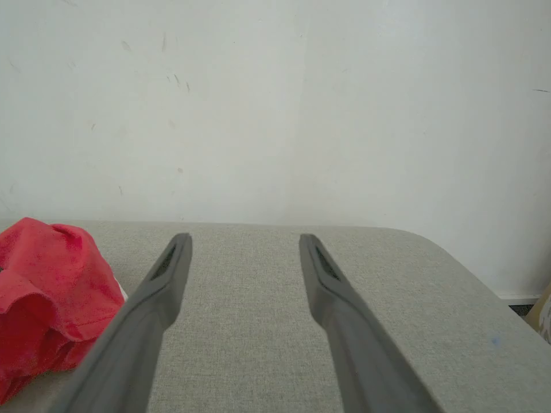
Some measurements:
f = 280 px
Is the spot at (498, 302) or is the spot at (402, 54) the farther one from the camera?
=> the spot at (402, 54)
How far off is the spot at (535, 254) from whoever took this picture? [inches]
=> 28.1 inches
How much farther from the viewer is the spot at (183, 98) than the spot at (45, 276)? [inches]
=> 12.2 inches
